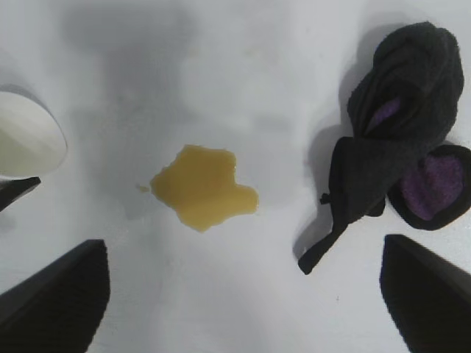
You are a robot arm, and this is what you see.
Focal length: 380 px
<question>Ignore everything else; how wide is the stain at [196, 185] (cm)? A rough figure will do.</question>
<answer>roughly 6 cm</answer>
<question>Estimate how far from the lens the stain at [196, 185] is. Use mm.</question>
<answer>roughly 269 mm</answer>
